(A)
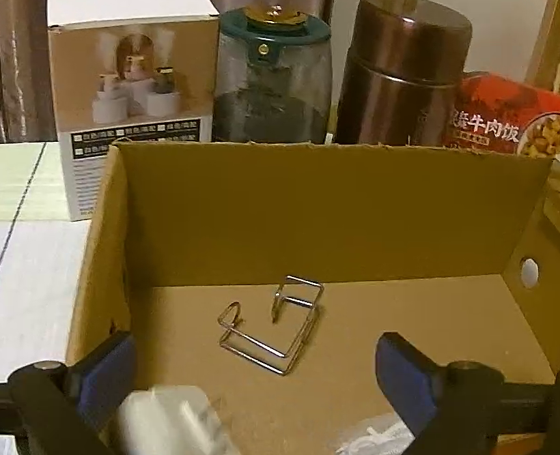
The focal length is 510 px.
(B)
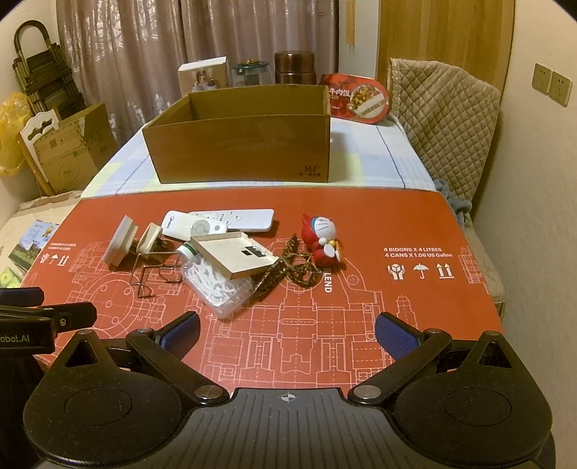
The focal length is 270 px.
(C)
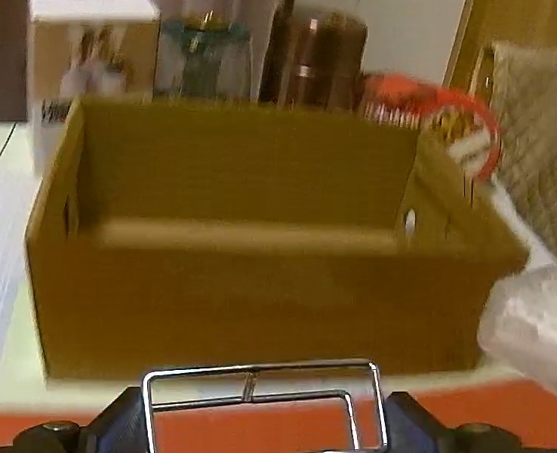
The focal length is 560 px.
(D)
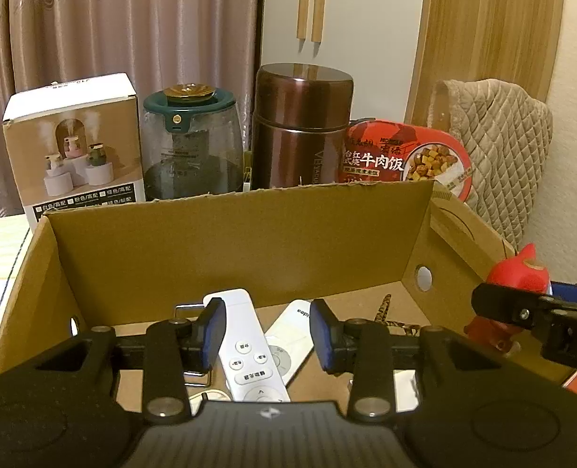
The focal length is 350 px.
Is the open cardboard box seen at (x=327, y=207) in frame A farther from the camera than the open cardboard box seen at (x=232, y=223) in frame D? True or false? true
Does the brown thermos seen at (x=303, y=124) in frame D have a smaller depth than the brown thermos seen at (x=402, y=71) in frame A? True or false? true
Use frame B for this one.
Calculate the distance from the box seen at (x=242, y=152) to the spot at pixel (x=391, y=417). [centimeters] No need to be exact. about 45 centimeters
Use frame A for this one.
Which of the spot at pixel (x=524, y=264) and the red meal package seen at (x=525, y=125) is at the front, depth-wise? the spot at pixel (x=524, y=264)
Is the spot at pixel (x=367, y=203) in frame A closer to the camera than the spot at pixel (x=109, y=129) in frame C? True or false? true
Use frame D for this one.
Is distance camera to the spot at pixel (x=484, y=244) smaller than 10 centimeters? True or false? false
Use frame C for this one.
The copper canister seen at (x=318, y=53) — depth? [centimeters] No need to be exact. about 60 centimeters
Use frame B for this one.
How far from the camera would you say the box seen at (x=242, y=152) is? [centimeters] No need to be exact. about 44 centimeters
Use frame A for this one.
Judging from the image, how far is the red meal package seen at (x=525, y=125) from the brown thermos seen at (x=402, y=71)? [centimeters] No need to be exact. about 18 centimeters
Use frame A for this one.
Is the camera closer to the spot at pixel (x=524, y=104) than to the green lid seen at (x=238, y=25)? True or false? false
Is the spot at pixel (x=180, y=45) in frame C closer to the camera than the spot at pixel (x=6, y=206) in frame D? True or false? true
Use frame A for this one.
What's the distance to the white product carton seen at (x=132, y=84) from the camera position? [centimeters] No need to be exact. about 37 centimeters
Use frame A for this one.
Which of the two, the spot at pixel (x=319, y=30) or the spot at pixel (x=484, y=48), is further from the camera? the spot at pixel (x=484, y=48)
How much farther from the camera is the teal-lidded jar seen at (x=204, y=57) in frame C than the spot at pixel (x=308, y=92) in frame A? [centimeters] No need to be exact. 15 centimeters
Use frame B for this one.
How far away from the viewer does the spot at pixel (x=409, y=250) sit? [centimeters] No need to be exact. about 36 centimeters
